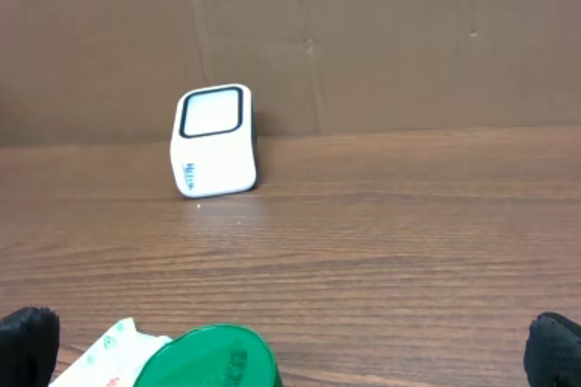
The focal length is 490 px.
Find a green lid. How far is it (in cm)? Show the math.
Location: (209, 381)
Edges: (138, 377), (279, 377)
Apparent size = 279 - 138 = 141 px
Real size ≈ 6.5 cm
Distance = focal length · real size / apparent size = 490 · 6.5 / 141 = 22.6 cm
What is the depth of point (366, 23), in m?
0.579
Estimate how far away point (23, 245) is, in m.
0.509
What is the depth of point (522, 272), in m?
0.362
